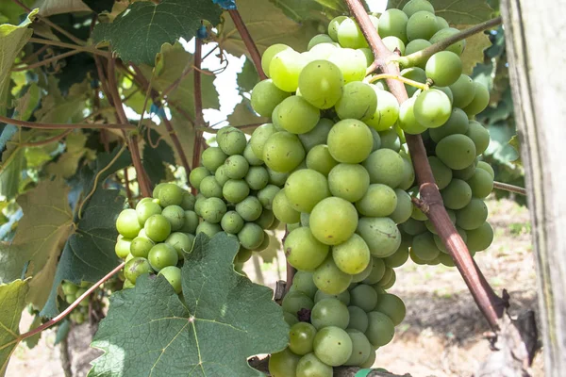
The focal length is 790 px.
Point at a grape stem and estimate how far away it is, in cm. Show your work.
Location: (444, 44)
Edges: (370, 71), (500, 19)
Size in pixels = √((500 − 370)² + (71 − 19)²) = 140 px
True size ≈ 6.1 cm
Distance from the camera = focal length × true size ÷ size in pixels = 790 × 6.1 ÷ 140 = 34.4 cm
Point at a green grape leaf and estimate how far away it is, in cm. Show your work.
Location: (89, 246)
Edges: (51, 317), (117, 190)
Size in pixels = √((117 − 51)² + (317 − 190)²) = 143 px
True size ≈ 9.7 cm
Distance from the camera = focal length × true size ÷ size in pixels = 790 × 9.7 ÷ 143 = 53.6 cm
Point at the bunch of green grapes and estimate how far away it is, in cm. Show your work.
Location: (235, 192)
Edges: (224, 128), (241, 271)
Size in pixels = √((241 − 224)² + (271 − 128)²) = 144 px
True size ≈ 7.4 cm
Distance from the camera = focal length × true size ÷ size in pixels = 790 × 7.4 ÷ 144 = 40.6 cm
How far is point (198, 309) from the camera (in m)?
0.385
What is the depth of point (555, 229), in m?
0.249
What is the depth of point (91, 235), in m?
0.545
